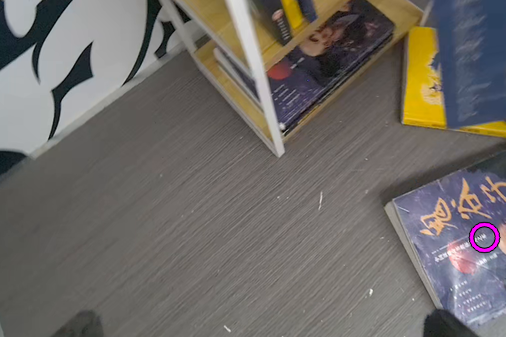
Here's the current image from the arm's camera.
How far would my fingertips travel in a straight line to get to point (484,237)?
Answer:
40.1 cm.
